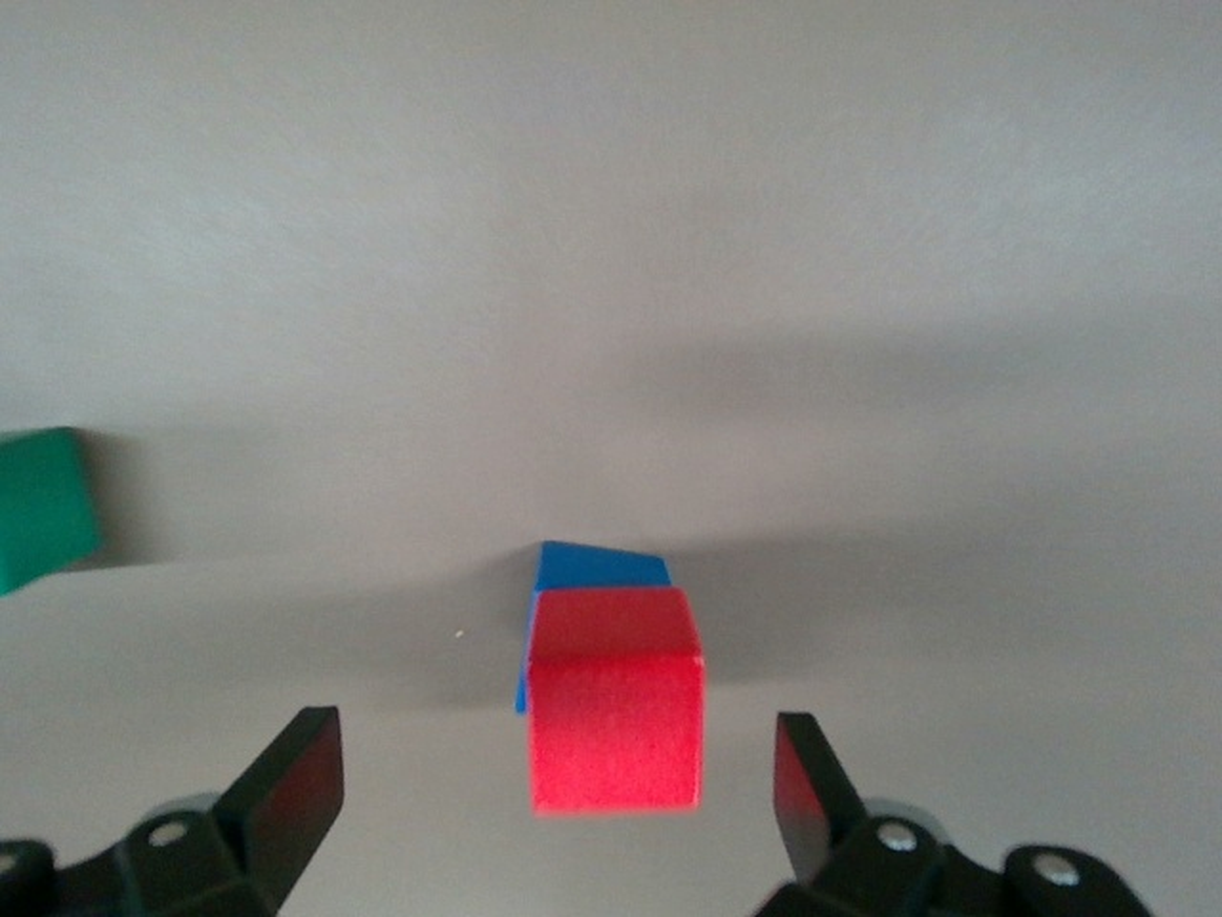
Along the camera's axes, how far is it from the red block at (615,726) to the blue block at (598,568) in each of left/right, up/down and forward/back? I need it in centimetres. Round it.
Left 1 centimetre, up 3 centimetres, forward 7 centimetres
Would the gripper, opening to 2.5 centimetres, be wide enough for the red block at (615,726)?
No
